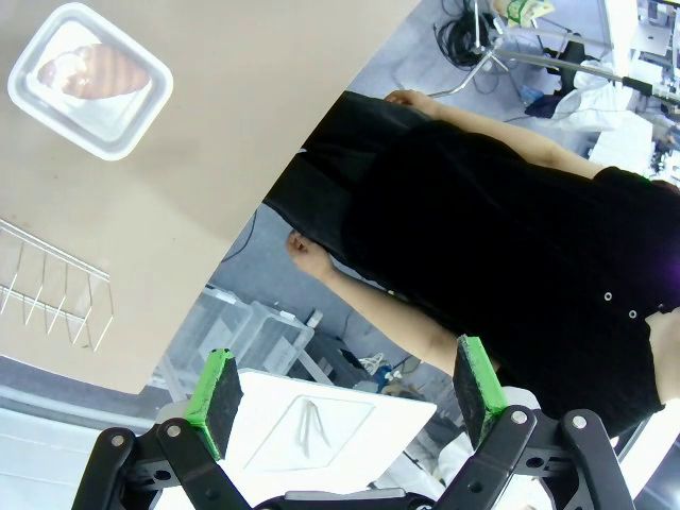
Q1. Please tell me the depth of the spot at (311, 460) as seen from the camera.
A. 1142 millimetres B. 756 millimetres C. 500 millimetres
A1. A

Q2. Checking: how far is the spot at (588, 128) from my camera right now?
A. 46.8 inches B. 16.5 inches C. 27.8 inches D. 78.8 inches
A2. D

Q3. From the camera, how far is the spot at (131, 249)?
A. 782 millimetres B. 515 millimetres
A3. B

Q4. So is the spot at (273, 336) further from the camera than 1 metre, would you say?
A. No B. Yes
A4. B

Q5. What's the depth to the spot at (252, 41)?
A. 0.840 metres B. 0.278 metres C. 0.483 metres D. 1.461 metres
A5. C

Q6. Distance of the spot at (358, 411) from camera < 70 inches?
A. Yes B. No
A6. A

